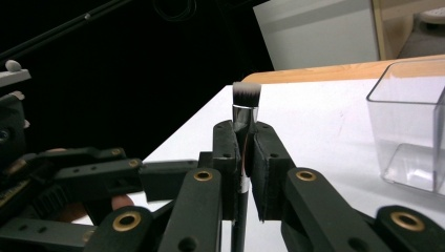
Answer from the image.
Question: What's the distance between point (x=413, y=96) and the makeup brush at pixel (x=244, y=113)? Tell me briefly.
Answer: Around 0.203 m, point to point.

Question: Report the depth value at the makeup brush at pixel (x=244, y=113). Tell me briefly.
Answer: 0.096 m.

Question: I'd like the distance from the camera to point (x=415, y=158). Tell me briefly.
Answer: Approximately 0.191 m.

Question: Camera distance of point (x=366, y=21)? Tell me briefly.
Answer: Close to 1.209 m.

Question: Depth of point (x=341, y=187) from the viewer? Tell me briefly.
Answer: Looks like 0.246 m.

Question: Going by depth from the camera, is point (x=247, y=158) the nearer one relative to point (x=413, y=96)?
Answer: Yes.

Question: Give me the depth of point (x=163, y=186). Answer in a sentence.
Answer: I'd say 0.114 m.

